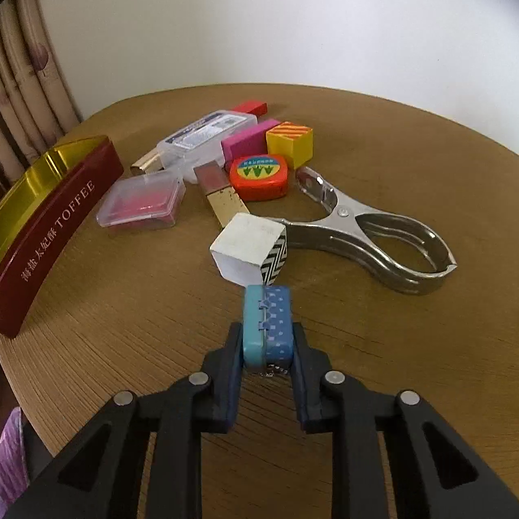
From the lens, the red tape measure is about 6.9 in away.
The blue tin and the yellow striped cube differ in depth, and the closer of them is the blue tin.
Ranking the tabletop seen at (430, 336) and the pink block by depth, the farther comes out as the pink block.
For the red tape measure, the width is 1.7 in.
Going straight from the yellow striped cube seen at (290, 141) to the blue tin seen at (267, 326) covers 6.1 in.
